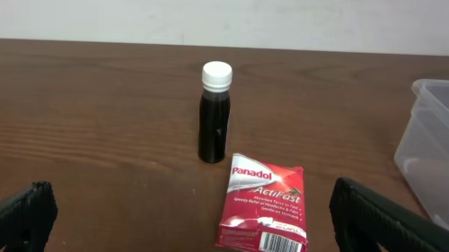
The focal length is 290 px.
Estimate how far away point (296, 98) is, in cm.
44.9
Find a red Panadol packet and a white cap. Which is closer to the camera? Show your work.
Red Panadol packet: at (262, 223), depth ≈ 23.2 cm
White cap: at (216, 71), depth ≈ 28.7 cm
Compare the depths: 23.2 < 28.7
Closer to the camera: red Panadol packet
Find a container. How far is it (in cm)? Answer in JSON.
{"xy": [432, 158], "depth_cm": 27.2}
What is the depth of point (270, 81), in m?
0.49
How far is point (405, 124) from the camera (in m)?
0.40
